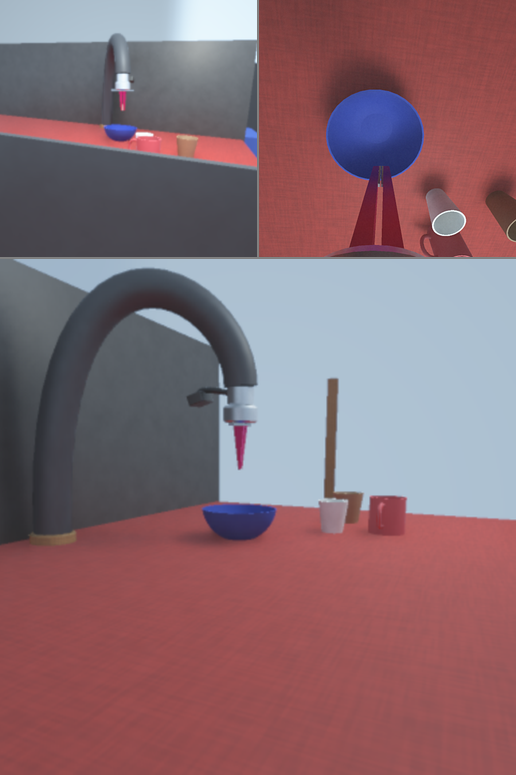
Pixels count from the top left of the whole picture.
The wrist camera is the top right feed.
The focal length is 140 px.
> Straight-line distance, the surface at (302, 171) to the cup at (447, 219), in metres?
0.36 m
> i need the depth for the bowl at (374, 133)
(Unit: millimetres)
307 mm
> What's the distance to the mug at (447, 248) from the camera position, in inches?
13 in
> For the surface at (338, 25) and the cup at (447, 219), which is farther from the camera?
the cup at (447, 219)
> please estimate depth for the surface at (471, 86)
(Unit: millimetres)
293 mm
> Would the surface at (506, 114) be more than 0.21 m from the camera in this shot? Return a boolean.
true
